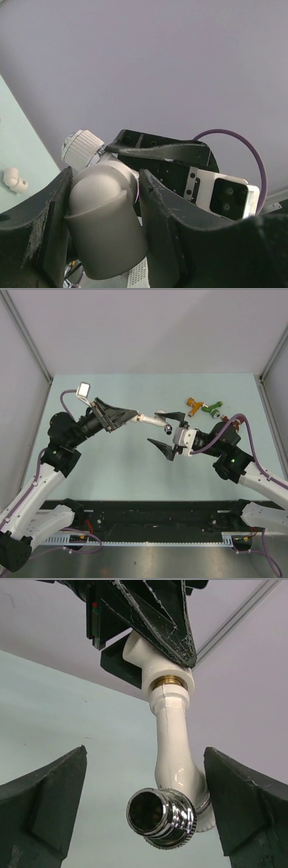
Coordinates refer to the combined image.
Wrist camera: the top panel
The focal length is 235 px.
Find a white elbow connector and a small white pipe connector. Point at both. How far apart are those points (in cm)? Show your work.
White elbow connector: at (105, 222), depth: about 11.3 cm
Small white pipe connector: at (13, 180), depth: about 57.6 cm
Difference in the image plane: about 23.9 cm
Depth difference = 57.6 - 11.3 = 46.3 cm
Total distance = sqrt(difference in the image plane^2 + depth difference^2) = sqrt(23.9^2 + 46.3^2) = 52.1 cm
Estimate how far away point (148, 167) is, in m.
0.27
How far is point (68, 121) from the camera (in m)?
0.85
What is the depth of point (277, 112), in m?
0.73
